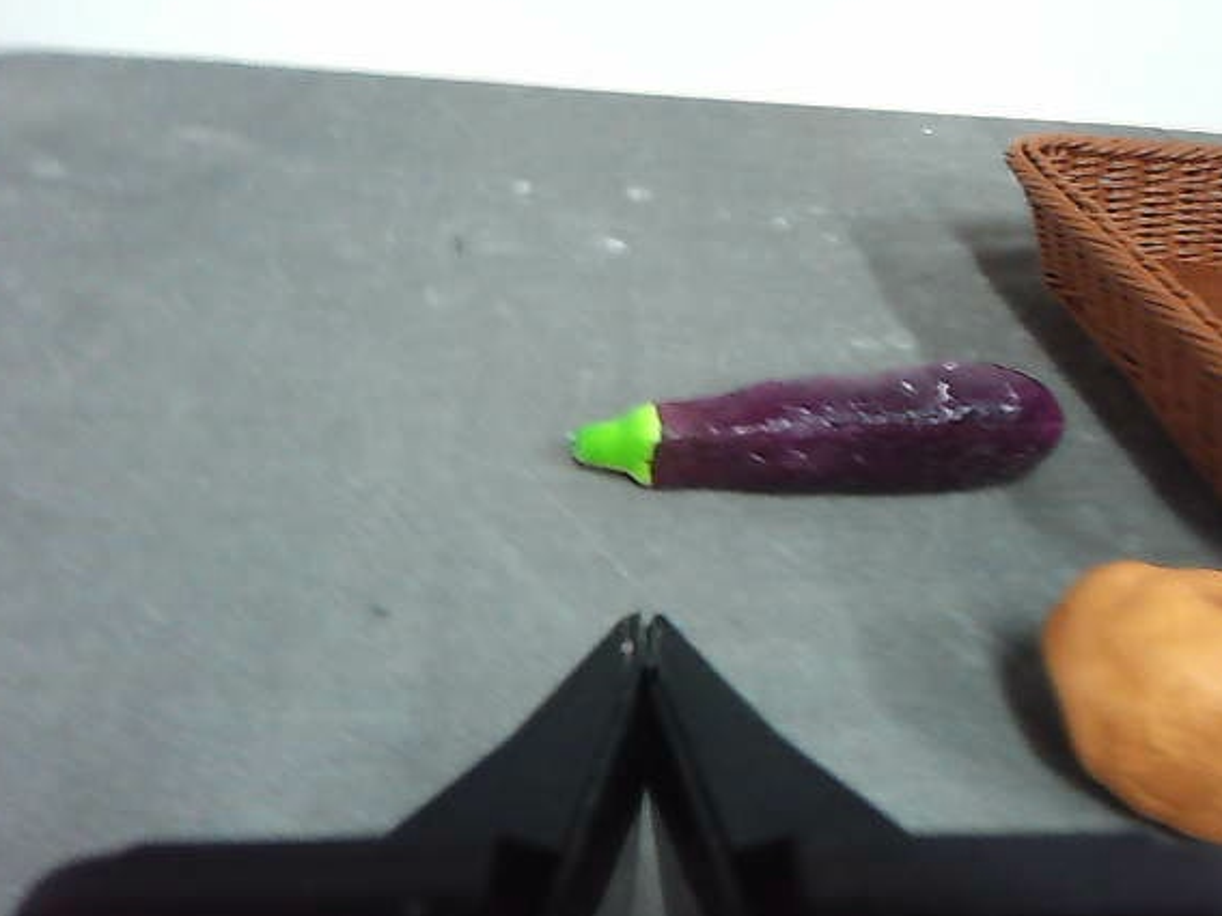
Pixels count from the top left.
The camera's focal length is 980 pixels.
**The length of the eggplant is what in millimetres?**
~172 millimeters

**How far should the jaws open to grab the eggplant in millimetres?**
~40 millimeters

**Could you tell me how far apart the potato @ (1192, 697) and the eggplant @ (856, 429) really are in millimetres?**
~132 millimeters

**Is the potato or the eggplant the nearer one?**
the potato

